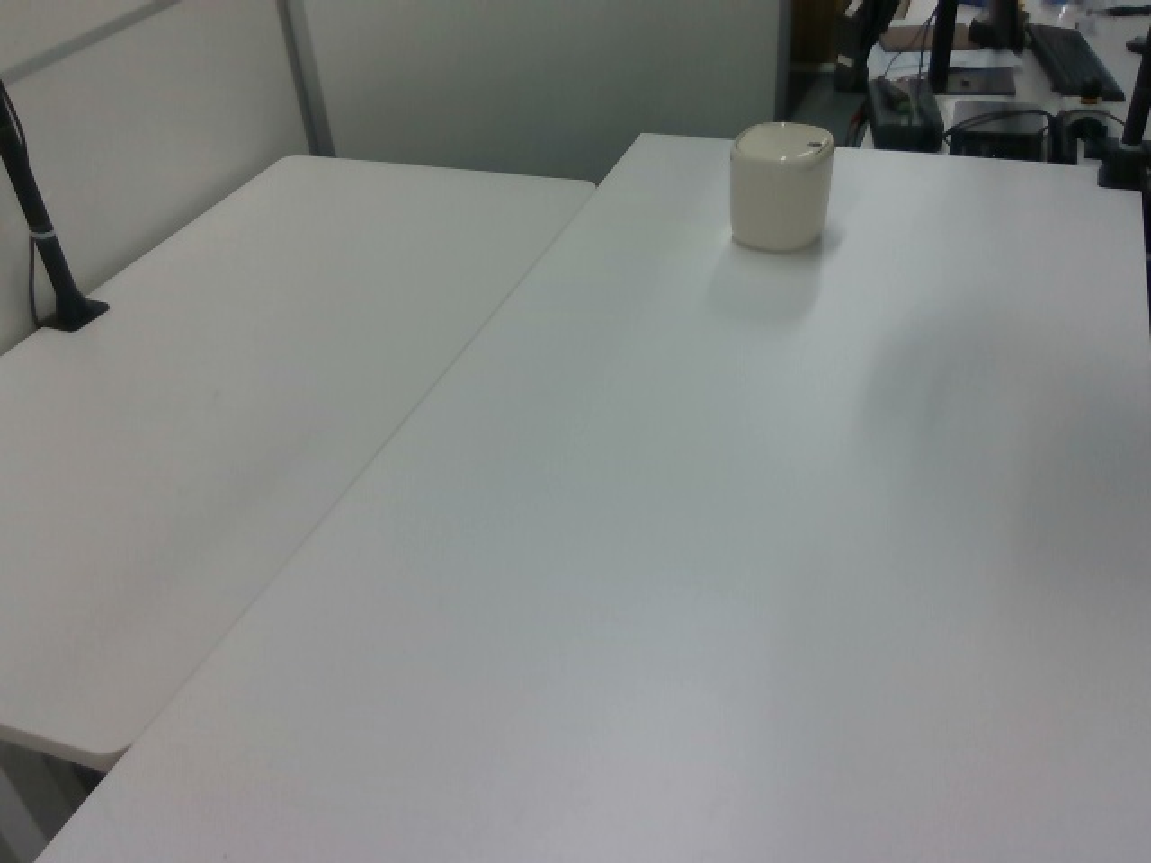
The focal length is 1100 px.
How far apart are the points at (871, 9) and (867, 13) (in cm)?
0.5
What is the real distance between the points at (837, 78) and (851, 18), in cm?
9.1
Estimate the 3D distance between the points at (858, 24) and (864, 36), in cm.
4.6
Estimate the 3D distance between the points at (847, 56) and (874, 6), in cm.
5.4
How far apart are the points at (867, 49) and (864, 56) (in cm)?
0.8
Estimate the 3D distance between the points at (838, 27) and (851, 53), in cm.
3.3
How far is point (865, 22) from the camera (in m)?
1.13
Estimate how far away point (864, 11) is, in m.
1.11
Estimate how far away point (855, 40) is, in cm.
112.2
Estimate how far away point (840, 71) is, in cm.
118.1
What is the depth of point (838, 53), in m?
1.15
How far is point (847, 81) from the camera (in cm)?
119.1
